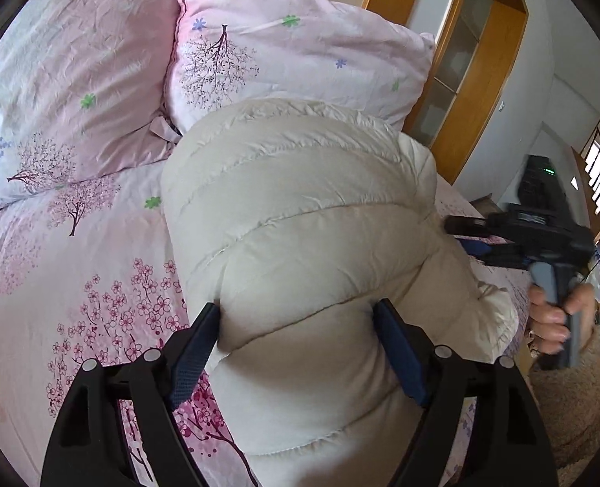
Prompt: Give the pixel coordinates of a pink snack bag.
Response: I don't see any pink snack bag in this image.

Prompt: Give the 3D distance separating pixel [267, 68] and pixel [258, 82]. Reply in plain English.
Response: Pixel [267, 68] and pixel [258, 82] are 1.1 inches apart.

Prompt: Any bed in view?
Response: yes

